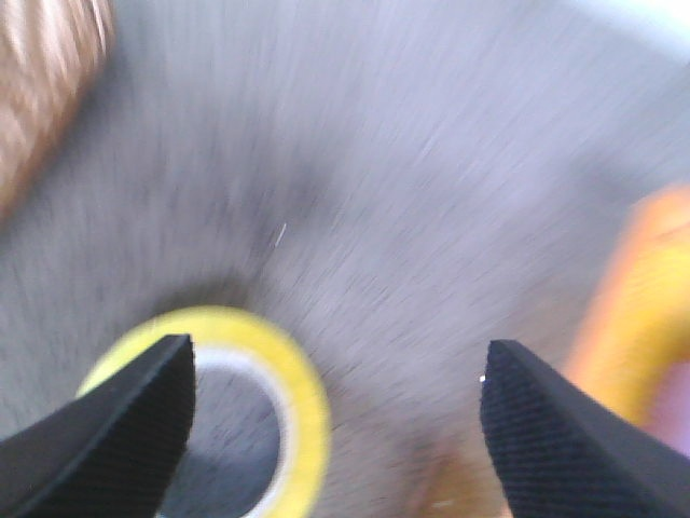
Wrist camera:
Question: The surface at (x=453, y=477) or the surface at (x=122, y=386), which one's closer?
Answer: the surface at (x=122, y=386)

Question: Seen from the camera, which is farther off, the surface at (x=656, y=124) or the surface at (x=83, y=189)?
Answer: the surface at (x=656, y=124)

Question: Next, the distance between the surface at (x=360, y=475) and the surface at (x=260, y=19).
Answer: about 28.2 cm

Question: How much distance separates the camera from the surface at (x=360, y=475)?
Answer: about 27.8 cm

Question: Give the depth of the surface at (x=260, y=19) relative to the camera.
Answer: about 34.7 cm

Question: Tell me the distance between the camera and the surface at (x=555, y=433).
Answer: about 8.7 cm

